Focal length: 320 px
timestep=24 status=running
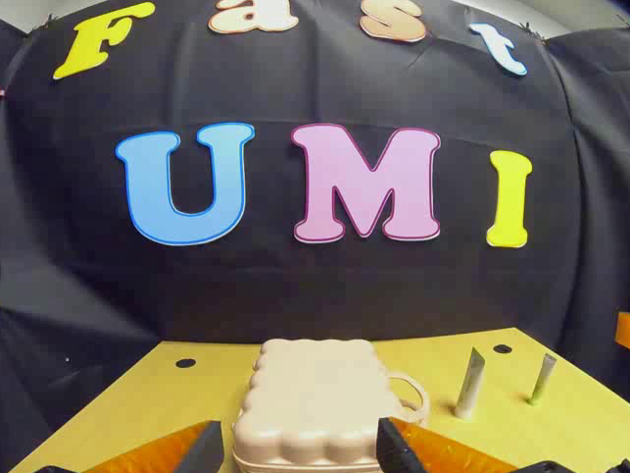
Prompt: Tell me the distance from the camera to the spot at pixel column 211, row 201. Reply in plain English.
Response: I'd say 0.686 m.

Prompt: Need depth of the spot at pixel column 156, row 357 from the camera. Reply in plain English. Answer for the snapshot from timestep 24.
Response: Estimated at 0.721 m.

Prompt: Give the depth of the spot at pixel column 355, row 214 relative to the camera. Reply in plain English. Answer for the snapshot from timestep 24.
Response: The camera is 0.724 m from the spot at pixel column 355, row 214.

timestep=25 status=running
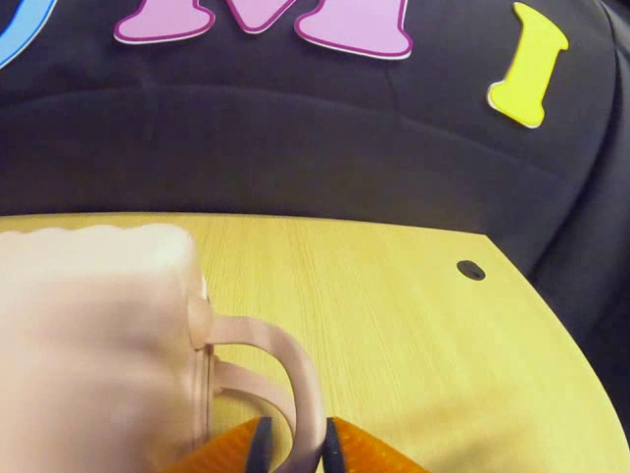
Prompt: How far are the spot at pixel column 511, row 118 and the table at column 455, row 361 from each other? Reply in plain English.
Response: Approximately 0.390 m.

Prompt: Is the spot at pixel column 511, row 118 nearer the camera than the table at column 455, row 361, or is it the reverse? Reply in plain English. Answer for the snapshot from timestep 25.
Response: It looks like the table at column 455, row 361 is nearer.

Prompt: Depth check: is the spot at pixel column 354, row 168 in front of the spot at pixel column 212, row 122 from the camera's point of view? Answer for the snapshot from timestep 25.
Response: No

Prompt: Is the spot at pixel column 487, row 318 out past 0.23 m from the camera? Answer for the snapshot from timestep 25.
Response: Yes

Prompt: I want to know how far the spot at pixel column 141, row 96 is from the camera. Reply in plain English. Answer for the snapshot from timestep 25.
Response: About 0.285 m.

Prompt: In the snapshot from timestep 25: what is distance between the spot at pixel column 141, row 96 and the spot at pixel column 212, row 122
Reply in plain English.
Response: Around 0.095 m.

